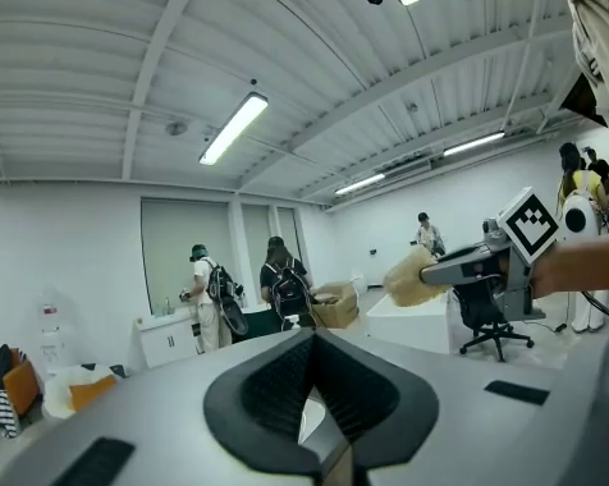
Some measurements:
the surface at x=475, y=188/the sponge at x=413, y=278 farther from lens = surface at x=475, y=188
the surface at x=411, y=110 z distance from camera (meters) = 2.092
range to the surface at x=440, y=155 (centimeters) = 334.5
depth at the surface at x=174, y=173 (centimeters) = 262.9
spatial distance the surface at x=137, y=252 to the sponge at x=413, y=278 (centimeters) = 320.1
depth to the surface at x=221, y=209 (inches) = 139.9
